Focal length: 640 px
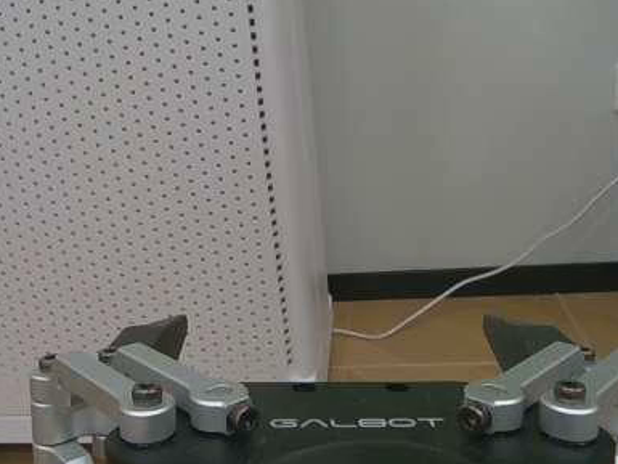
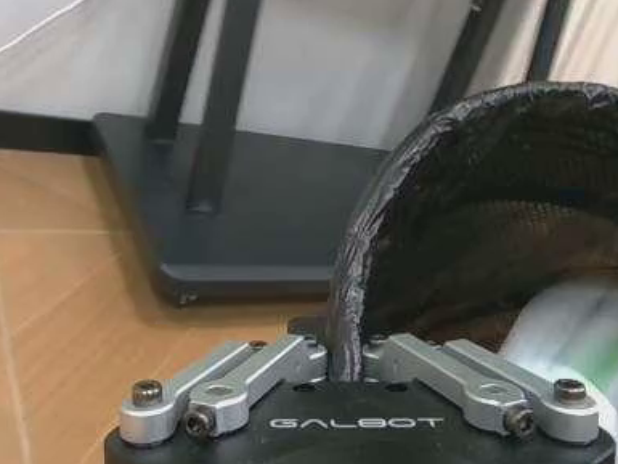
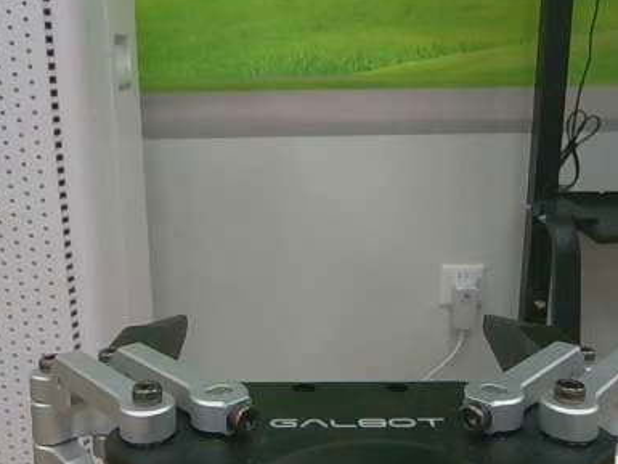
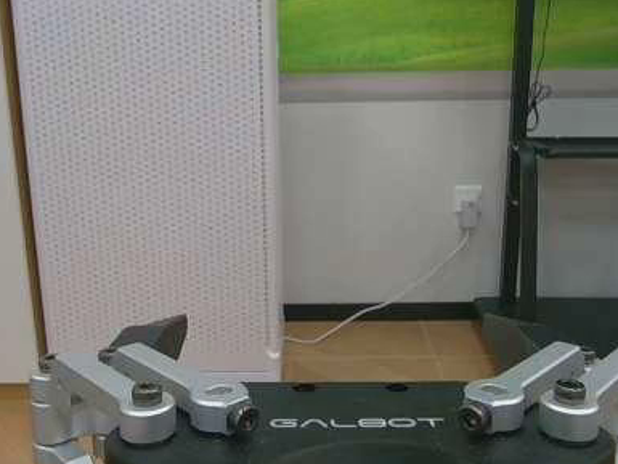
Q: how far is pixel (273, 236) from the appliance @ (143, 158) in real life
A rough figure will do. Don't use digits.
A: Thirty-four centimetres.
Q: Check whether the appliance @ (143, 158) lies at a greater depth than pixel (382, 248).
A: Nope.
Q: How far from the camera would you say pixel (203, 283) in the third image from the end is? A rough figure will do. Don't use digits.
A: Sixty-eight centimetres.
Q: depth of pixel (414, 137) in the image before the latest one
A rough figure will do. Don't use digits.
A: One hundred eighteen centimetres.
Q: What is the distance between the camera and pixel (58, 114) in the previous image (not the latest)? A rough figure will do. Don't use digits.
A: Sixty-seven centimetres.
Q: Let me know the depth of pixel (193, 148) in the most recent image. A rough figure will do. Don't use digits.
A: One hundred thirty-eight centimetres.
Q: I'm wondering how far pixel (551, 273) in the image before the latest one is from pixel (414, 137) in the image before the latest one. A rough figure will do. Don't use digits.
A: Thirty-five centimetres.
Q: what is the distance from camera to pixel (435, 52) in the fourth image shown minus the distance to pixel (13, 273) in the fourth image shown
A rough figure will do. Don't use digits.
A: Thirty-three centimetres.
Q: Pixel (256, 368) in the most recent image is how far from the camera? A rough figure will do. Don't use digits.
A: One hundred fifty-four centimetres.
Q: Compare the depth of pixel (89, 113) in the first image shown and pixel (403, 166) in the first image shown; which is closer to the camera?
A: Pixel (89, 113) in the first image shown.
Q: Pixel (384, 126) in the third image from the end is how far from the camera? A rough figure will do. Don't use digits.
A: One hundred thirty centimetres.
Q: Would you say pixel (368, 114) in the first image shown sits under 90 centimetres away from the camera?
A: Nope.
